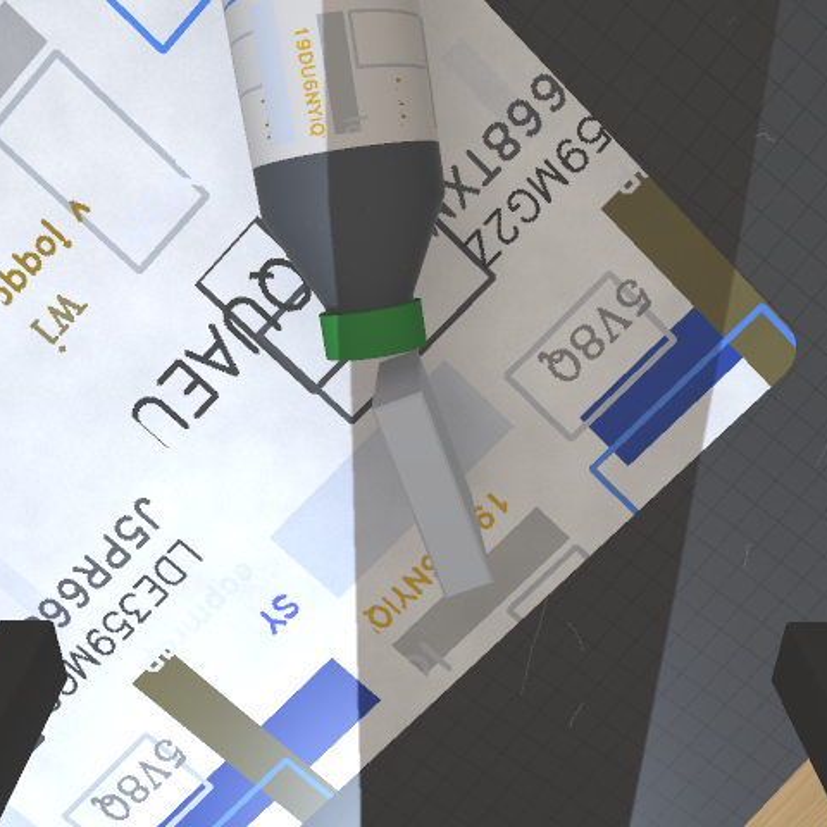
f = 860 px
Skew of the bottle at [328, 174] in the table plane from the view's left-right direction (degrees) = 82 deg
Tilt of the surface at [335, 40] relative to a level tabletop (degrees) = 6 deg
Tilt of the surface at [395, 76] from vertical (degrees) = 51 deg
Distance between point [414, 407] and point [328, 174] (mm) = 63 mm
